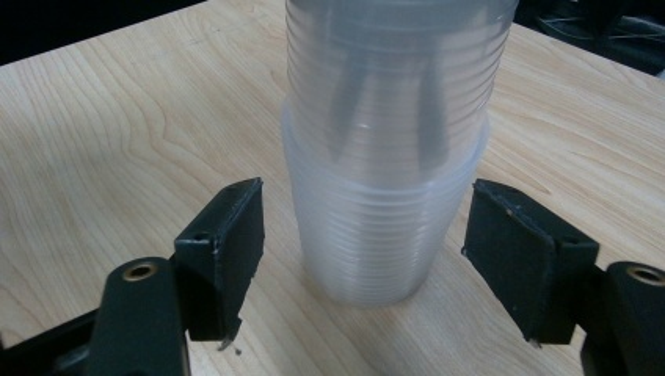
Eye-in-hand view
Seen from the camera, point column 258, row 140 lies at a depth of 251 millimetres.
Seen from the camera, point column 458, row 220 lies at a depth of 205 millimetres.
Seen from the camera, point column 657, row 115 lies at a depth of 263 millimetres.
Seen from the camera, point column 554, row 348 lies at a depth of 158 millimetres.
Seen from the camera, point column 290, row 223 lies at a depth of 205 millimetres.
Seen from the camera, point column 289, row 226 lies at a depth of 203 millimetres.
